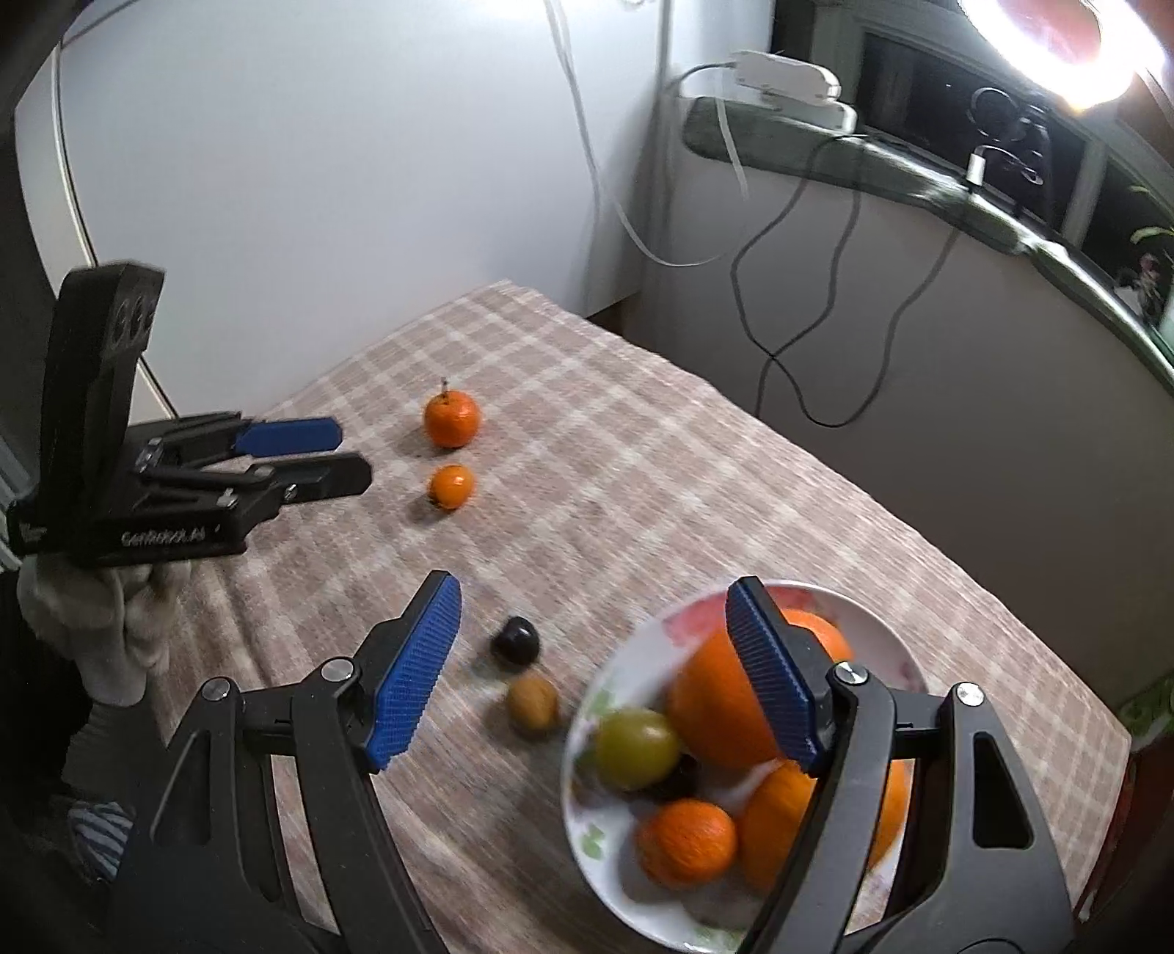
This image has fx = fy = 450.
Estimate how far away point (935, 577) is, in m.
0.23
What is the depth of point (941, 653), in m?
0.19
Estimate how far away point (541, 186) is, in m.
0.42
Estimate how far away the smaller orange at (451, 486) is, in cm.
25.9
